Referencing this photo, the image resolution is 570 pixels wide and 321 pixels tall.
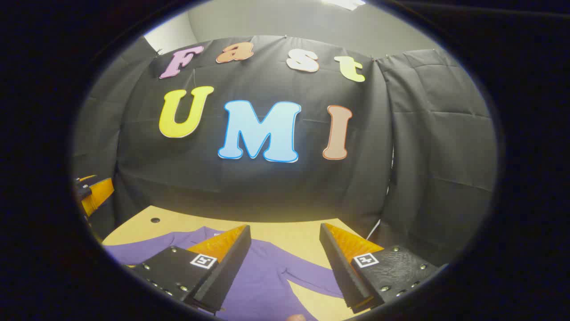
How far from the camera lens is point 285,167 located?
60.0 centimetres

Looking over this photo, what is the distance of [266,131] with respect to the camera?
1.845 ft

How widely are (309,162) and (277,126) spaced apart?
225 mm

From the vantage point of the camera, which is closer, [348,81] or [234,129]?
[234,129]

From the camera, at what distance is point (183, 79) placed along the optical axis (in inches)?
17.98

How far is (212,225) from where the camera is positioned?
20.29 inches

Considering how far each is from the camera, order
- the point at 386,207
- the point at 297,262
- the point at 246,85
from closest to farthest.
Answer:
the point at 297,262 → the point at 246,85 → the point at 386,207

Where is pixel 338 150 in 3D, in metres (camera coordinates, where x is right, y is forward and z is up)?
(0.250, 0.642, 0.074)

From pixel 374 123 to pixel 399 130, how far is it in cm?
16.2

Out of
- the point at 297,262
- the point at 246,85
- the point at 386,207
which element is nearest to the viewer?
the point at 297,262

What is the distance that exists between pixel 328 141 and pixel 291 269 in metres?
0.595

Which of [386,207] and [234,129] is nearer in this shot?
[234,129]

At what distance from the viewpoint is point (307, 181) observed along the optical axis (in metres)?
0.637

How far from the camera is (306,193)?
649mm

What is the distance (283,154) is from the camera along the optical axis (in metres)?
0.584

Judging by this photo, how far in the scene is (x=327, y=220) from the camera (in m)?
0.681

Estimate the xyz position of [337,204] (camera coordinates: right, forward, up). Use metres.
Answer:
(0.278, 0.704, -0.247)

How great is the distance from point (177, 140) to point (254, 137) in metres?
0.369

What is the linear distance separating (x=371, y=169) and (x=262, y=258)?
2.243 feet

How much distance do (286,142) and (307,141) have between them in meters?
0.094

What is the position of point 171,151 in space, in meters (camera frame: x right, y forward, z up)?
(-0.521, 0.499, 0.067)

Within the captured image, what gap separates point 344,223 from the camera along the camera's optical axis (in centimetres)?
64.1
